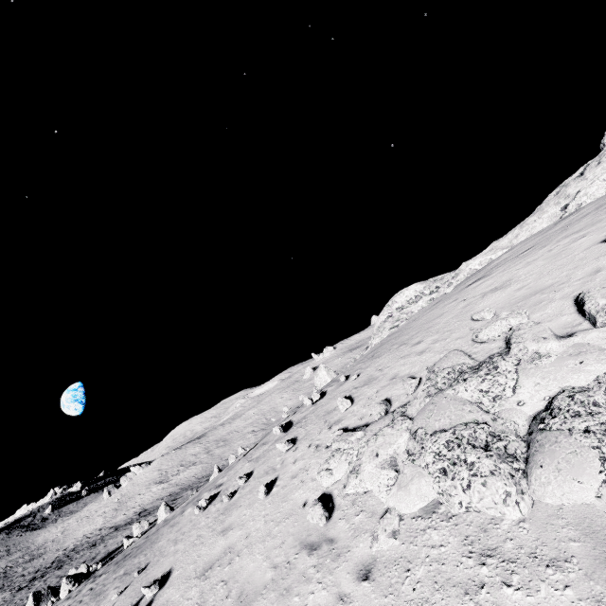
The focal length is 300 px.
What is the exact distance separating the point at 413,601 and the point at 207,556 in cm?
603

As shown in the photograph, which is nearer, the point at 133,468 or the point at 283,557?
the point at 283,557

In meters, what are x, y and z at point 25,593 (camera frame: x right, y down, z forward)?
(-31.99, 33.40, 34.88)

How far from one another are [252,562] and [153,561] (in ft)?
19.0

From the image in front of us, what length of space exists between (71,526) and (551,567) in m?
92.0

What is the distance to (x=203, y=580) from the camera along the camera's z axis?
6836mm

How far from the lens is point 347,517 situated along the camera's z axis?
18.6 feet

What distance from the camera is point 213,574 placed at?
680 centimetres

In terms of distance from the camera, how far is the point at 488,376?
5957 millimetres

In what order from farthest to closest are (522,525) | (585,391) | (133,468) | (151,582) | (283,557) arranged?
(133,468)
(151,582)
(283,557)
(585,391)
(522,525)

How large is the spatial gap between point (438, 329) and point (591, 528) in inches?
320

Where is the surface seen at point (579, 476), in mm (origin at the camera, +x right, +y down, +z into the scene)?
(3306, 2074, 3617)

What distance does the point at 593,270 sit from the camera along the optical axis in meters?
7.61

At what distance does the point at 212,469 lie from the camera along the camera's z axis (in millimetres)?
50750

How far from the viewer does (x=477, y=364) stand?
23.3 ft

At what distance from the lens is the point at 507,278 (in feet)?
36.3

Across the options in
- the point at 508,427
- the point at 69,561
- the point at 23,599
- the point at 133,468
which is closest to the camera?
the point at 508,427

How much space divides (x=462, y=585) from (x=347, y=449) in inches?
142

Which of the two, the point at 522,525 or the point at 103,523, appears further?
the point at 103,523

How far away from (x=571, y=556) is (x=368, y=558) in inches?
102

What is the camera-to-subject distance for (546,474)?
3852 mm

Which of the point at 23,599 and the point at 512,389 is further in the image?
the point at 23,599

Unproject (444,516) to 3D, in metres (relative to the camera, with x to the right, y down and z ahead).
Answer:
(2.08, 3.13, 4.45)
